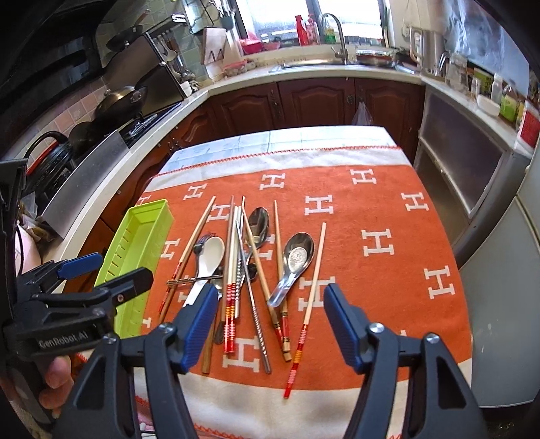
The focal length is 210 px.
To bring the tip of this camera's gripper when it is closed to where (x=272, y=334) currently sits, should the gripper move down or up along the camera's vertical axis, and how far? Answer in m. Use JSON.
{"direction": "down", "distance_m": 0.083}

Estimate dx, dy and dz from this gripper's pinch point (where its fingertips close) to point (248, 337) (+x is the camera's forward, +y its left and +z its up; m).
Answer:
(0.096, 0.028, -0.089)

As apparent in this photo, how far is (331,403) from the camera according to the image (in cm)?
15.7

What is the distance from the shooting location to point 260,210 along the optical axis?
0.315m

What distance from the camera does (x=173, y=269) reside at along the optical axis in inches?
12.23

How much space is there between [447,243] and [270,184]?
0.333 m

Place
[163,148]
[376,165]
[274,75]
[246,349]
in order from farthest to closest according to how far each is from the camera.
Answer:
[274,75] > [163,148] > [376,165] > [246,349]

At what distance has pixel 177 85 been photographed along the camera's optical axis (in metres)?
0.732

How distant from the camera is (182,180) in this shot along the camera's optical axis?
472mm

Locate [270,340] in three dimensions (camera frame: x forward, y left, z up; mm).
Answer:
(218, 0, -125)

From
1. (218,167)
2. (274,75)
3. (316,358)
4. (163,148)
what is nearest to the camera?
(316,358)

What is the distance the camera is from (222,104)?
0.898 meters

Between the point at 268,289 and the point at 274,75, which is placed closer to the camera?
the point at 268,289

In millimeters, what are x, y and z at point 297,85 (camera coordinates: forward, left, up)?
(779, -123, 683)

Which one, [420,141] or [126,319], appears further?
[420,141]

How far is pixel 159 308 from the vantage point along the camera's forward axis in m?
0.271

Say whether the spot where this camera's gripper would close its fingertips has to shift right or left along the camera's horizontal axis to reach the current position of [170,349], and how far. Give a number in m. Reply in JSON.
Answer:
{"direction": "left", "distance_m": 0.042}

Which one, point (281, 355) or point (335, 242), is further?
point (335, 242)

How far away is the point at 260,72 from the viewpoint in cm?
87.1

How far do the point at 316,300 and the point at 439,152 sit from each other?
899mm

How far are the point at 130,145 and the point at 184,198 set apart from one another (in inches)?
14.68

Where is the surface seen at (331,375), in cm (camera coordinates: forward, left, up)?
(17.9, -6.6, -15.4)

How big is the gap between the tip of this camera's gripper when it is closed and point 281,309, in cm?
11.5

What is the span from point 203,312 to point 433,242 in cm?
31.7

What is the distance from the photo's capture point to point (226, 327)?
222mm

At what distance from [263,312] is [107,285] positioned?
183mm

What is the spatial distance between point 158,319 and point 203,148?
1.643ft
